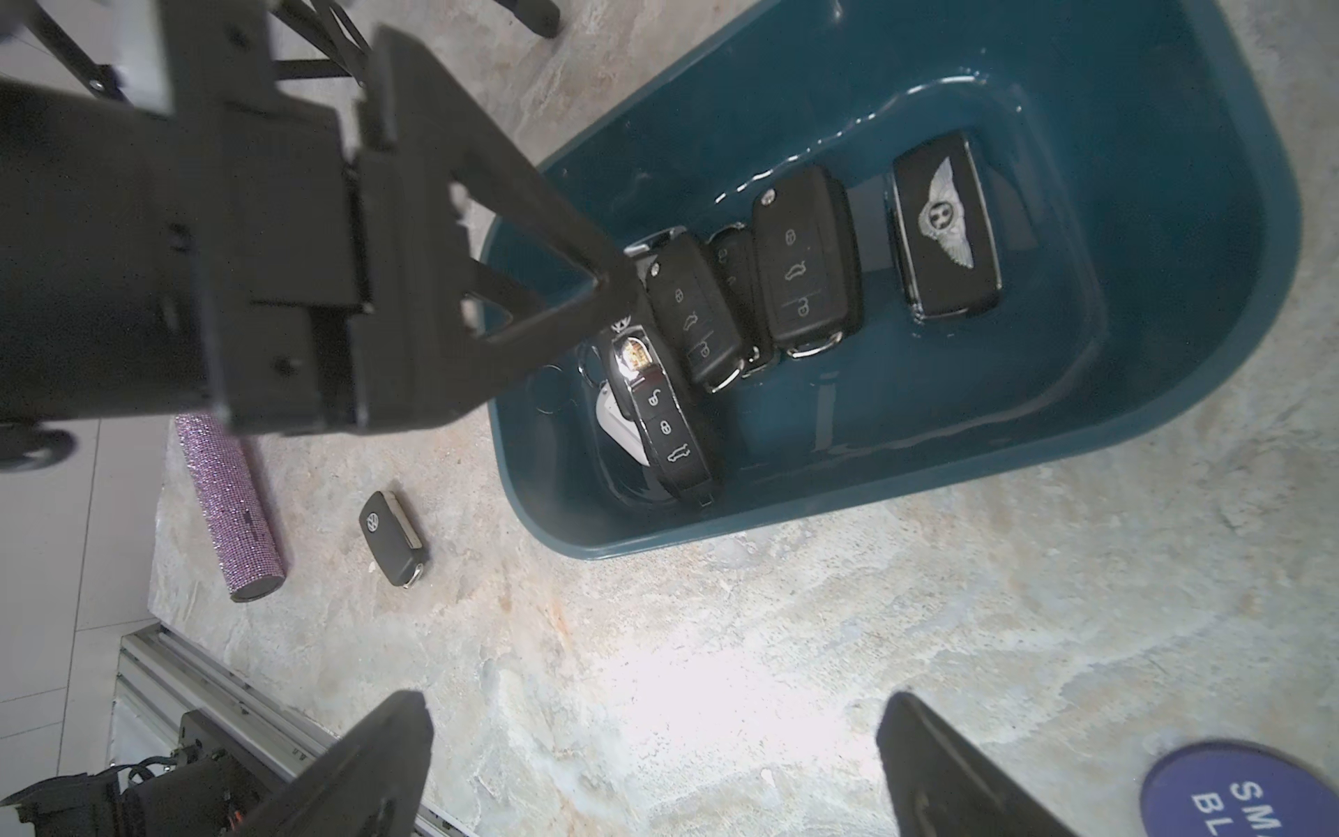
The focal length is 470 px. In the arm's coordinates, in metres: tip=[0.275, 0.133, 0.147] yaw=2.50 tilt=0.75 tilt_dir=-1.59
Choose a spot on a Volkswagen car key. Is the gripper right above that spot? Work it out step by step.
Volkswagen car key: pixel (694, 318)
Going straight down, the gripper lands at: (796, 591)
Error right in the image ≈ -0.032 m
Error up in the image ≈ 0.112 m
Image right, in the arm's axes = (cos(yaw), sin(yaw)) = (cos(2.50), sin(2.50)) = (-0.801, 0.598)
Image up, in the arm's axes = (-sin(yaw), cos(yaw)) = (-0.598, -0.801)
Move = error right * image right + error up * image up = -0.032 * (-0.801, 0.598) + 0.112 * (-0.598, -0.801) = (-0.041, -0.109) m
Goal = tip + move = (0.275, 0.133) + (-0.041, -0.109) = (0.234, 0.024) m
Distance to move = sqrt((-0.041)^2 + (-0.109)^2) = 0.116 m
Lined up (within 0.02 m)? 0.116 >= 0.02, so no
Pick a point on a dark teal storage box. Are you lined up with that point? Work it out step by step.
Dark teal storage box: pixel (1104, 100)
Going straight down, the gripper lands at: (796, 591)
Error right in the image ≈ 0.107 m
Error up in the image ≈ 0.156 m
Image right, in the arm's axes = (cos(yaw), sin(yaw)) = (cos(2.50), sin(2.50)) = (-0.801, 0.598)
Image up, in the arm's axes = (-sin(yaw), cos(yaw)) = (-0.598, -0.801)
Move = error right * image right + error up * image up = 0.107 * (-0.801, 0.598) + 0.156 * (-0.598, -0.801) = (-0.179, -0.061) m
Goal = tip + move = (0.275, 0.133) + (-0.179, -0.061) = (0.096, 0.072) m
Distance to move = sqrt((-0.179)^2 + (-0.061)^2) = 0.189 m
Lined up (within 0.02 m)? 0.189 >= 0.02, so no
